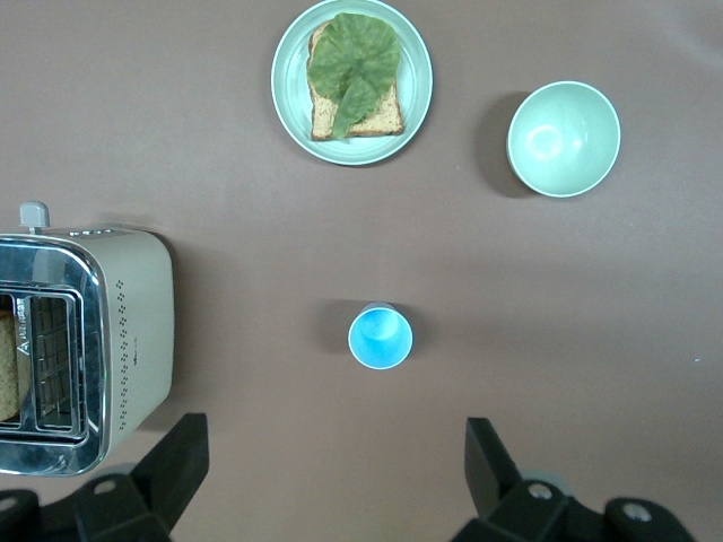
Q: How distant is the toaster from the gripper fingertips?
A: about 369 millimetres
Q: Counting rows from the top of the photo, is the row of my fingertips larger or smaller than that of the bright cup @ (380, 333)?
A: larger
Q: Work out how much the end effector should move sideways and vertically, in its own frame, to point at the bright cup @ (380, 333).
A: 30 millimetres to the right, 54 millimetres down
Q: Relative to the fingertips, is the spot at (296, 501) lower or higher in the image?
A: lower
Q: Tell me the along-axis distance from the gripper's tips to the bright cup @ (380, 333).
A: about 427 millimetres
